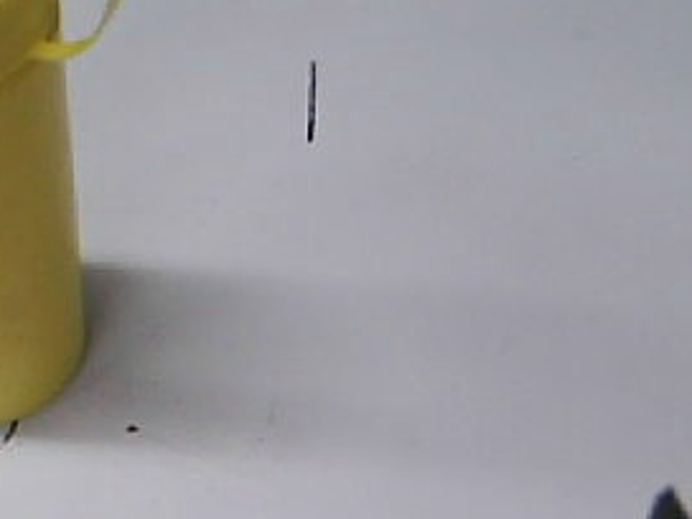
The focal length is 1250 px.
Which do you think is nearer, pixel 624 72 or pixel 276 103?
pixel 276 103

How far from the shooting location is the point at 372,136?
446mm

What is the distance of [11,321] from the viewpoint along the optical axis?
0.321m

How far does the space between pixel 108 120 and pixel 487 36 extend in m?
0.148

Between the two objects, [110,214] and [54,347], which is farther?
[110,214]

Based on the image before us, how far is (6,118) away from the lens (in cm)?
25.9

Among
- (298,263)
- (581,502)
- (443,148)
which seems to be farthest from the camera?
(443,148)

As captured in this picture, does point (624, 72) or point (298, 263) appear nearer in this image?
point (298, 263)

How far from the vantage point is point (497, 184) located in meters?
0.440

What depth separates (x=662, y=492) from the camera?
381 mm

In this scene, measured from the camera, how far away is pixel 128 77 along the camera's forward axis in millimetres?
446

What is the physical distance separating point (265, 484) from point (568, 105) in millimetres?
189

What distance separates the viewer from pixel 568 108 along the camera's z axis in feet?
1.526

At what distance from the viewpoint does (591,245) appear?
1.412 ft

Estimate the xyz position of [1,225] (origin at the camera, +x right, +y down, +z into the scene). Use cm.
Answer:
(-8.0, -0.8, 28.6)

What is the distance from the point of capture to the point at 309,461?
0.371m

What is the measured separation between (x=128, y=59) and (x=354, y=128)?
0.086 meters

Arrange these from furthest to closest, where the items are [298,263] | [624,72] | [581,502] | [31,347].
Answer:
[624,72] > [298,263] > [581,502] > [31,347]

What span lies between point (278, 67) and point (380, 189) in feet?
0.210

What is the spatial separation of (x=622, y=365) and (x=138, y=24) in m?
0.211

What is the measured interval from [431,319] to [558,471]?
0.206ft

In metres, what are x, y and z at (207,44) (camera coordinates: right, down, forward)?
(-0.051, -0.079, 0.461)

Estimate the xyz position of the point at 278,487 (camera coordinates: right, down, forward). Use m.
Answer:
(-0.020, 0.067, 0.364)
